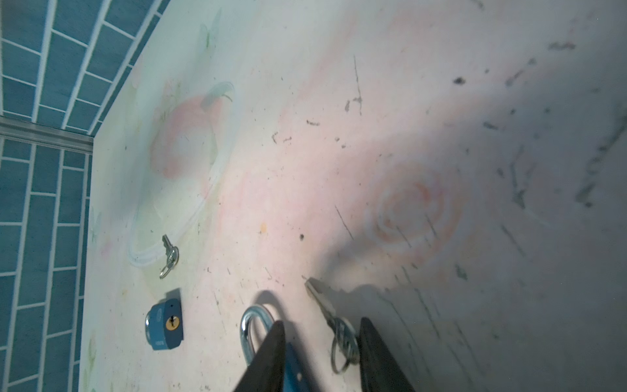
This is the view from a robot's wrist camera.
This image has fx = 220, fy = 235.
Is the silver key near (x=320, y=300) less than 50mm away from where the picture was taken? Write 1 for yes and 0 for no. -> 0
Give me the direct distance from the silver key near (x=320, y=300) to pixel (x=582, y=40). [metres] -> 0.129m
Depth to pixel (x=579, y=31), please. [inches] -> 2.6in
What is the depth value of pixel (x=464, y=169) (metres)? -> 0.080m
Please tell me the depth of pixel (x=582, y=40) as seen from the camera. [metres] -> 0.066m
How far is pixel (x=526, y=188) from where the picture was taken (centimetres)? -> 7.0cm
